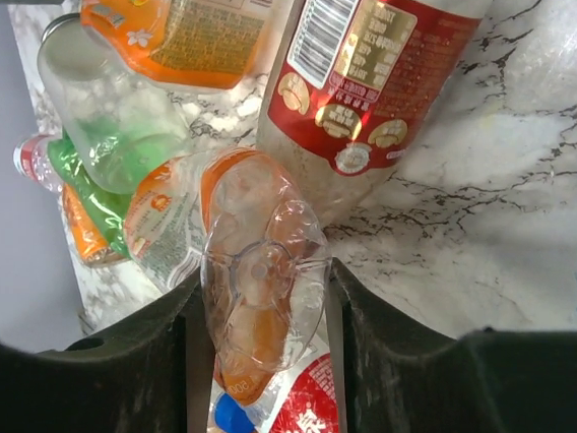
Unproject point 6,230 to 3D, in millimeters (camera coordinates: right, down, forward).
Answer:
(-454, 22, 639)

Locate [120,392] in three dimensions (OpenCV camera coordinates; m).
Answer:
(-0.027, 0.028, 0.063)

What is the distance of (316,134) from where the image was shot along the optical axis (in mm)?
132

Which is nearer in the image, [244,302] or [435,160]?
[244,302]

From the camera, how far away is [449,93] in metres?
0.148

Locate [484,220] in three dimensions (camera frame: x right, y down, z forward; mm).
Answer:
(74, 1, 150)

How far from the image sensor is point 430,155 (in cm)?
15.9

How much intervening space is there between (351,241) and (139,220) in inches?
4.30

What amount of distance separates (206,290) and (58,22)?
0.890ft

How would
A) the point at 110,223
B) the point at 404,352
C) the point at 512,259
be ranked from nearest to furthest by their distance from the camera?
the point at 404,352 → the point at 512,259 → the point at 110,223

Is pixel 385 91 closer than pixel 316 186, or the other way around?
pixel 385 91

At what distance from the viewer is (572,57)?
11.8 cm

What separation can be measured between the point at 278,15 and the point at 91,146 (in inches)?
6.03

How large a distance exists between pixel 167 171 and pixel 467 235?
0.150 meters

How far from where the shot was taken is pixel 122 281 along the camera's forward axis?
49.7cm

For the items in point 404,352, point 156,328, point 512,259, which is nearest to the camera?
point 404,352

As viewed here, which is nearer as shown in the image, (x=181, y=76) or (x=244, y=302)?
(x=244, y=302)

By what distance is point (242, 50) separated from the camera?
19.2cm

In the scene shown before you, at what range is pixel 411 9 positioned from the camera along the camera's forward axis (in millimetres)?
101

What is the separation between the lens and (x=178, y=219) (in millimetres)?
183

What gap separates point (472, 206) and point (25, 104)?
27.99 inches

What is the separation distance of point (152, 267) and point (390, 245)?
0.374ft

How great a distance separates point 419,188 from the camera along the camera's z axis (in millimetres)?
167
